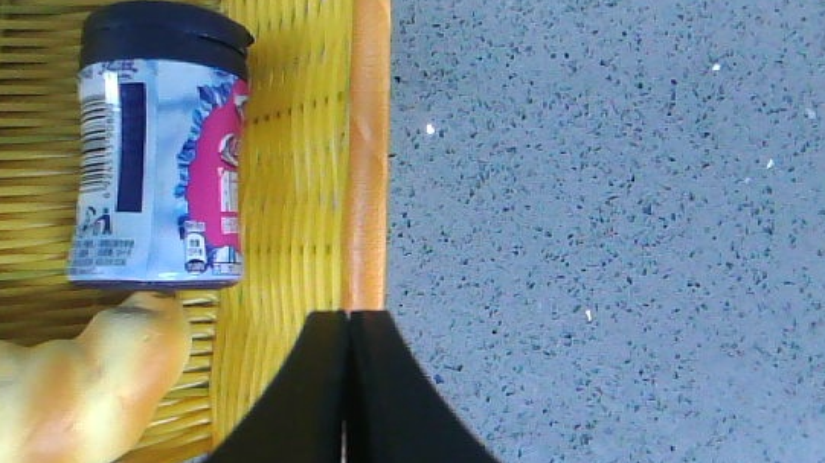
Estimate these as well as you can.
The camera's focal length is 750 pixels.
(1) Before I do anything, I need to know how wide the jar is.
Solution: 4.3cm
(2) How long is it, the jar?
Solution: 7.9cm
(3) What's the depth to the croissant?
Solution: 19.6cm
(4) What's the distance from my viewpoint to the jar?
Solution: 20.4cm
